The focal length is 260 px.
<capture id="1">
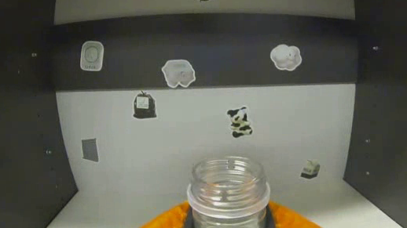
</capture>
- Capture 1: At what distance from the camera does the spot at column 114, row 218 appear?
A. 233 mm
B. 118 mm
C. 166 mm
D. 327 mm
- D
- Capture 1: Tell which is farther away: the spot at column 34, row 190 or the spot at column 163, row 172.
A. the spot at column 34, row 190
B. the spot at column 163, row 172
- B
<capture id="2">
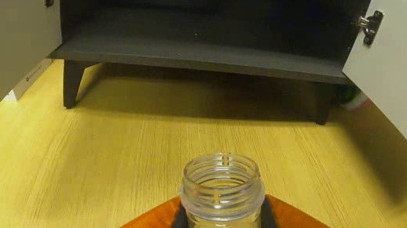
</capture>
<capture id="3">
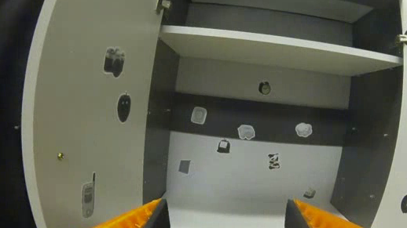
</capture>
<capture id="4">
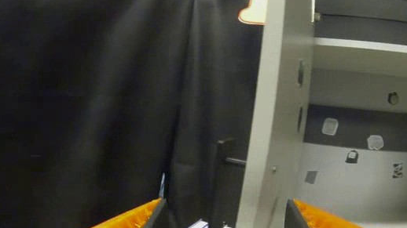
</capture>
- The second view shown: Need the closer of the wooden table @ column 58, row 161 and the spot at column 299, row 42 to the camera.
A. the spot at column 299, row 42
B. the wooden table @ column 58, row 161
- B
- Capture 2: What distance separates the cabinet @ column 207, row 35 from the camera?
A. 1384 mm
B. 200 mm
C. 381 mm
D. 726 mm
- C
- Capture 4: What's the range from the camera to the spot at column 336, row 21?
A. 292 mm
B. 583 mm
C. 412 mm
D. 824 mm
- B
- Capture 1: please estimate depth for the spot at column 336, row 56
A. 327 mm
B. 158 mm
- A
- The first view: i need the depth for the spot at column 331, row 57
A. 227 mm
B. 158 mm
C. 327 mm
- C
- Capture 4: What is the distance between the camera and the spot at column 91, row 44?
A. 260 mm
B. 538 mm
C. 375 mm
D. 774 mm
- B
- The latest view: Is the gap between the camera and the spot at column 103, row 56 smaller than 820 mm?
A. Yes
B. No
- A
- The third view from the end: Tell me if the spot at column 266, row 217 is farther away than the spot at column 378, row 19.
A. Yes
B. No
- B
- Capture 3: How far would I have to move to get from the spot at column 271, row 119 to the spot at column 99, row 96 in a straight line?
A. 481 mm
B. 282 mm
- A
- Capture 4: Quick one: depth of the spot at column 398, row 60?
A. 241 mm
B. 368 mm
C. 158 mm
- B
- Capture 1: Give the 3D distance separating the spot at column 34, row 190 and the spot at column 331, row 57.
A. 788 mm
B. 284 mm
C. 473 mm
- C
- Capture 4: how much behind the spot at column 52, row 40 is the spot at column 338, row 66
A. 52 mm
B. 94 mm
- B
